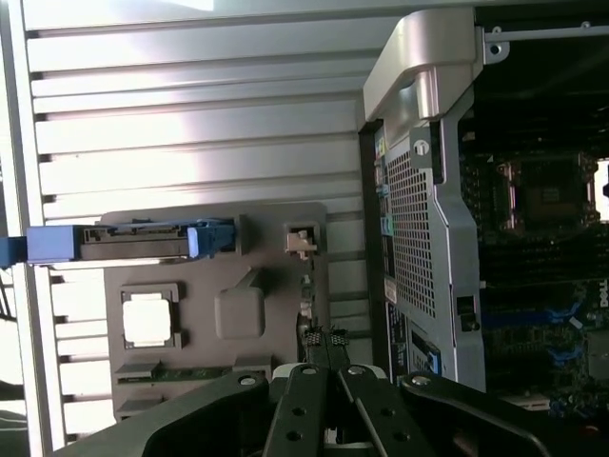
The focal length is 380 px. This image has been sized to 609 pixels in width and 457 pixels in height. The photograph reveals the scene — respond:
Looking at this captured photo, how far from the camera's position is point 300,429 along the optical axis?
0.254ft

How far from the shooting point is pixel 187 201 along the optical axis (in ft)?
1.22

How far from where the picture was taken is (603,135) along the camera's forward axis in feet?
1.16

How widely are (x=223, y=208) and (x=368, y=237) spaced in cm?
14.4

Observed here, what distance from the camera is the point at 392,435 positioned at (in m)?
0.08

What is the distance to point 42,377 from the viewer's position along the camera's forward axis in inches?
14.61

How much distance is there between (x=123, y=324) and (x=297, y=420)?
0.33 meters

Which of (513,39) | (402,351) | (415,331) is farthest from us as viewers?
(402,351)

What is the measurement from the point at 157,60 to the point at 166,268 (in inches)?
8.05

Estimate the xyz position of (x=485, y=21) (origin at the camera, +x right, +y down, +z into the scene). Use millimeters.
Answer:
(99, -115, 202)

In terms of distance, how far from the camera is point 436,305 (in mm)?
231

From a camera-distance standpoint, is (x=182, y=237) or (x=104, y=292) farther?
(x=104, y=292)

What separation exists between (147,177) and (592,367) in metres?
0.47

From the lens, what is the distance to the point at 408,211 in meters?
0.27

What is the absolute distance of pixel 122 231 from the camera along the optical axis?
0.22m

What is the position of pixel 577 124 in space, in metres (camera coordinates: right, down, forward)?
(0.261, -0.104, 0.354)

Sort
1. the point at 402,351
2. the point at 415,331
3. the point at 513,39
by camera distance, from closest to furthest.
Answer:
the point at 513,39 → the point at 415,331 → the point at 402,351

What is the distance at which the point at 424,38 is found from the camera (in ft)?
0.67

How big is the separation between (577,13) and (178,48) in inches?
12.76

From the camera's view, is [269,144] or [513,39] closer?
[513,39]

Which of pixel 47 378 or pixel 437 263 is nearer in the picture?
pixel 437 263

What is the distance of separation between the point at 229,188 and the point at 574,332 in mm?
366

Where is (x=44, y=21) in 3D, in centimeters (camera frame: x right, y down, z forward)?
(-25.5, -20.8, 36.4)
